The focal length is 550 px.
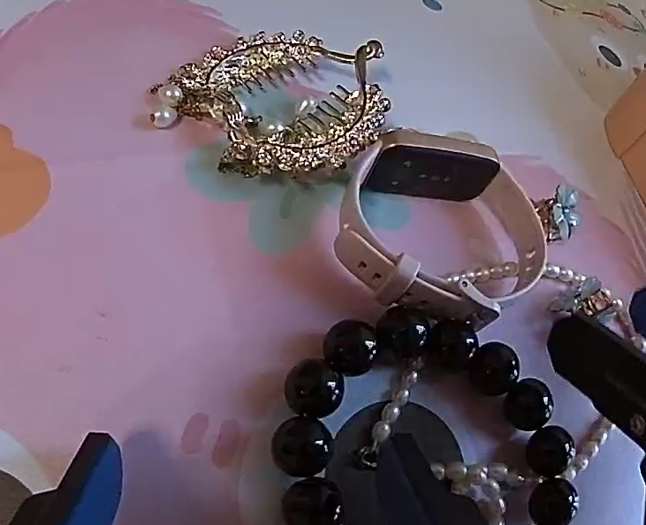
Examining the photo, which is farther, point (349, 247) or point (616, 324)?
point (616, 324)

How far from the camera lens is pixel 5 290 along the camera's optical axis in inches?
5.23

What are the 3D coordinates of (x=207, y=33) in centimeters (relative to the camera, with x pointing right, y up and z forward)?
(-4.3, 9.2, 20.0)

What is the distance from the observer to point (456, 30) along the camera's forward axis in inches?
9.69

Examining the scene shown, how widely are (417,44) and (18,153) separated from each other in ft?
0.564

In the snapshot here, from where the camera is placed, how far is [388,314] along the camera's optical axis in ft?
0.486

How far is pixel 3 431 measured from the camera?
116 mm

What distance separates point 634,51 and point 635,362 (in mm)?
288

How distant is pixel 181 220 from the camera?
15.7 centimetres

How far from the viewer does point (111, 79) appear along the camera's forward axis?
0.583ft

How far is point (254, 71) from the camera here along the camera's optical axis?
0.192m

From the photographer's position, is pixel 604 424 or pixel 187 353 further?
pixel 604 424

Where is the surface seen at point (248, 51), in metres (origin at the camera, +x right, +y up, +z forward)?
(-0.026, 0.080, 0.193)

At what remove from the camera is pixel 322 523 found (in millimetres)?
118

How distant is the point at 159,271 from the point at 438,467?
95 mm

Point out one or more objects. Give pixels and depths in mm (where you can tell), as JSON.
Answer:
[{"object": "pink cartoon table cover", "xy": [32, 328], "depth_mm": 130}, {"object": "pink-strap watch", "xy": [430, 221], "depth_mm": 182}, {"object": "black bead bracelet", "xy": [421, 452]}]

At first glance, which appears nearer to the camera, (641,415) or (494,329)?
(641,415)

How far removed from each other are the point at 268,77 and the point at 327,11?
0.192 ft
